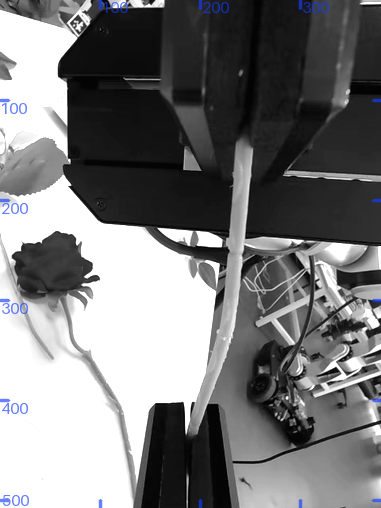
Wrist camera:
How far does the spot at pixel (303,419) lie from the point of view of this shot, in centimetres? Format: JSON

{"answer_cm": 217.5}

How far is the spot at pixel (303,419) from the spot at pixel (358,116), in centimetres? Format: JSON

{"answer_cm": 250.2}

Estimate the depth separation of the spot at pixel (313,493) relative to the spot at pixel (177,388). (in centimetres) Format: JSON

{"answer_cm": 167.8}

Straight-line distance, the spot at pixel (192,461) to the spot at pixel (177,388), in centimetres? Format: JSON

{"answer_cm": 39.7}

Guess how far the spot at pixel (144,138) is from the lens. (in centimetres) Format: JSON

{"answer_cm": 10.2}

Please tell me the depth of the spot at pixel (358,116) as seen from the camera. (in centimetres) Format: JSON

{"answer_cm": 9.0}

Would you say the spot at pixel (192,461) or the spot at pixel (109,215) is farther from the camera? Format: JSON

{"answer": "spot at pixel (109,215)"}

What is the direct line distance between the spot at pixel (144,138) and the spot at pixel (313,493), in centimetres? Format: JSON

{"answer_cm": 276.6}

